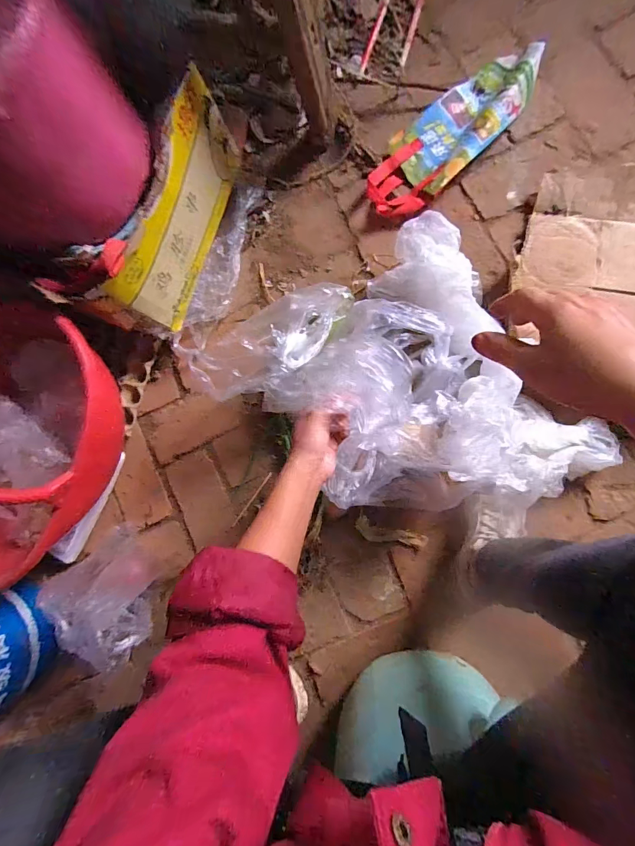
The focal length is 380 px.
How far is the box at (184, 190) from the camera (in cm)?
70.0
